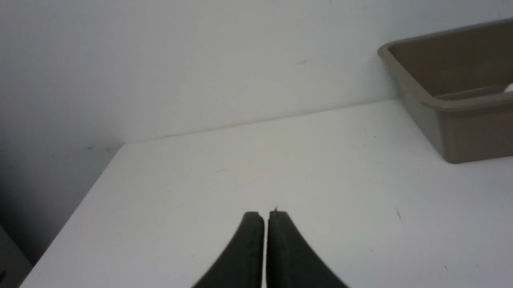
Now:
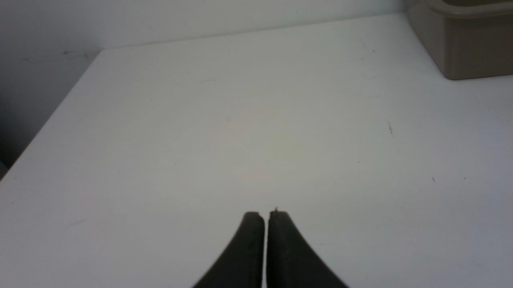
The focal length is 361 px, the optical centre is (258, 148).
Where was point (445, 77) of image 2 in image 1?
[446, 161]
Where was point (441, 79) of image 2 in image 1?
[441, 162]
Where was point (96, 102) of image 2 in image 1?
[117, 195]
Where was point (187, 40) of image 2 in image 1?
[201, 132]
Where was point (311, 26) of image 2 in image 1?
[315, 114]
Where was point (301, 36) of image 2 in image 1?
[307, 124]
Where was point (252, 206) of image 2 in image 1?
out of view
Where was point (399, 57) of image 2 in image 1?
[400, 142]
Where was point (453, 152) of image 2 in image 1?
[461, 238]
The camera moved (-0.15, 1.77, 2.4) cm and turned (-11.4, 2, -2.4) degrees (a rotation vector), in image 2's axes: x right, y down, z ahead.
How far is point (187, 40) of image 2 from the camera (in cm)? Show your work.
In image 1: (201, 132)
Lens distortion: small
With the camera's turn undone = (201, 132) rotated by (11.4, -2, 2.4) degrees = (188, 55)
Disparity in y = 55 - 40 = 15 px
Pixels from centre = 55 - 148 = -93 px
Depth = (focal length * move down - pixels from centre * move ahead) / disparity = (361 * 1.77 - (-93) * 2.4) / 15 = (638.97 - (-223.2)) / 15 = 862.17 / 15 = 57.5 cm
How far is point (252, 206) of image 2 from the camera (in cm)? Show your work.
In image 1: out of view, so can't triangulate
Depth ≈ 29.9 cm
